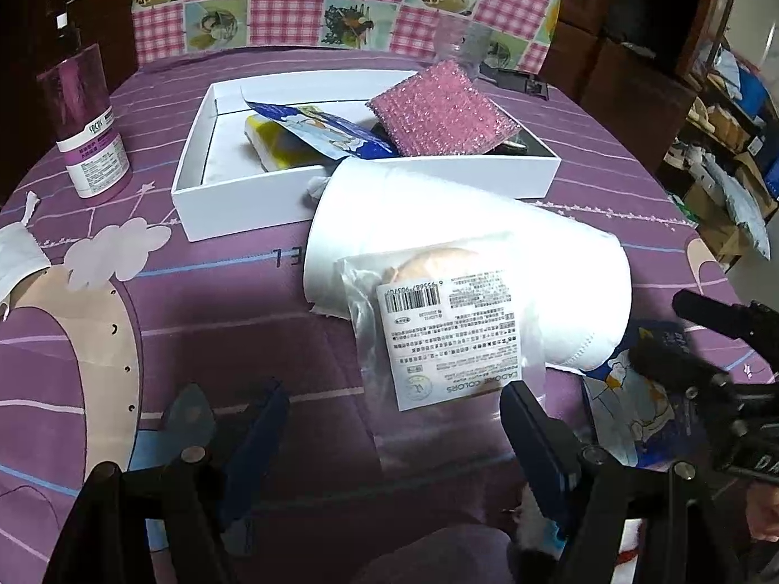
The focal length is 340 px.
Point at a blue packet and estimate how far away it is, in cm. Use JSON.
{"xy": [318, 124], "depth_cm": 21.0}
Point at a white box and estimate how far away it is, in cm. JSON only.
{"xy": [222, 192], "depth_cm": 16.6}
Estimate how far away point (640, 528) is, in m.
0.109
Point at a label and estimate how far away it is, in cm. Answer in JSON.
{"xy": [452, 331], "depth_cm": 12.2}
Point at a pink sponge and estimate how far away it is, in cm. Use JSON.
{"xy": [433, 114], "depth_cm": 21.9}
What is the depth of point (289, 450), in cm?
12.5
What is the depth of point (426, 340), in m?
0.122
